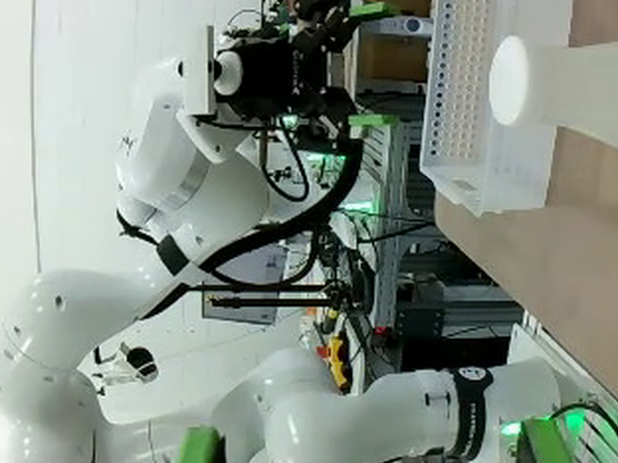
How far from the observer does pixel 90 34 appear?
4089 millimetres

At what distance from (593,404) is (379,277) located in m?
1.184

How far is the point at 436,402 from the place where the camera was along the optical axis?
0.868m

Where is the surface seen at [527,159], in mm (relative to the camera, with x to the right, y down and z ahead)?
(210, -71, 669)

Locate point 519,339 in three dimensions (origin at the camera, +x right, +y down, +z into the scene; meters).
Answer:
(0.309, 0.157, 1.016)

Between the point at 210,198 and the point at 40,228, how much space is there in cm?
397.3

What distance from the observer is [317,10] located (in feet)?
2.036

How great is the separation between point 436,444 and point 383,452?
0.251ft

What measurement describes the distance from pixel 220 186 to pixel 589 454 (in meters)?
0.553

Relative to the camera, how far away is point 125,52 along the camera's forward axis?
4.172 meters

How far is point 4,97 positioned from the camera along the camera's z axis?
407.3cm

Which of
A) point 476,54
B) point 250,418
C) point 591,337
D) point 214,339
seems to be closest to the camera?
point 591,337

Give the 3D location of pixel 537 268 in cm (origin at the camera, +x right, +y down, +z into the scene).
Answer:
(23.4, 3.6, 70.9)

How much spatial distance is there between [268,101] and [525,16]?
0.250m

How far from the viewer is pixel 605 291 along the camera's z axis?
0.577 m

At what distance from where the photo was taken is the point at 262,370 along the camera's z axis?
36.40 inches

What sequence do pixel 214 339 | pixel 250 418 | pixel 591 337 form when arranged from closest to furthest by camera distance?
pixel 591 337
pixel 250 418
pixel 214 339

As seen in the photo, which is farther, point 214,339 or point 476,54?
point 214,339

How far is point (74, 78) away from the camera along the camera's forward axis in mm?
4148

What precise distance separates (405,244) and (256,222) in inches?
51.75

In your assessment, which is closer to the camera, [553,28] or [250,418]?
[553,28]

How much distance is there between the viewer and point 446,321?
7.007 feet

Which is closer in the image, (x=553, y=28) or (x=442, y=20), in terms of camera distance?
(x=553, y=28)
